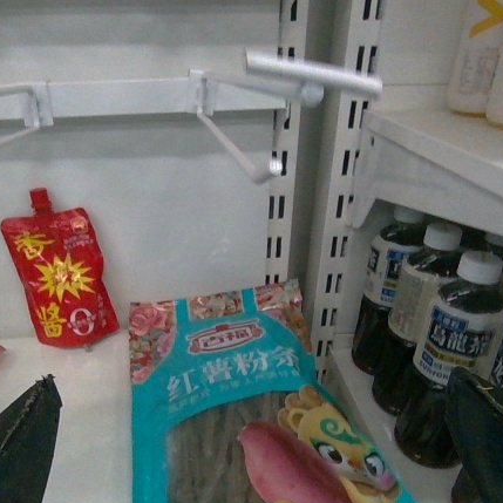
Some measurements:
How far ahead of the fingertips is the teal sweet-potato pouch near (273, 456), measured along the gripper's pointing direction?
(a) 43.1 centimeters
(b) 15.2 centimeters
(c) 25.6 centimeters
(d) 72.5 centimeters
(b) 15.2 centimeters
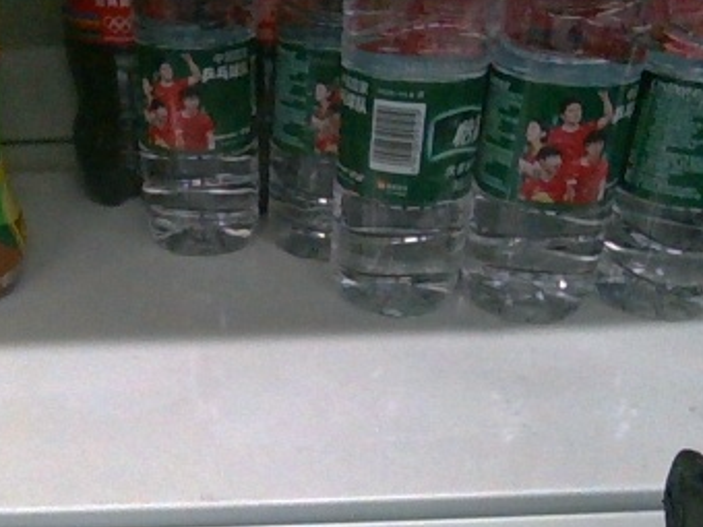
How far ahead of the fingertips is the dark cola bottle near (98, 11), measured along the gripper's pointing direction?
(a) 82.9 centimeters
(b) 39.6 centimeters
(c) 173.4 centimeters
(b) 39.6 centimeters
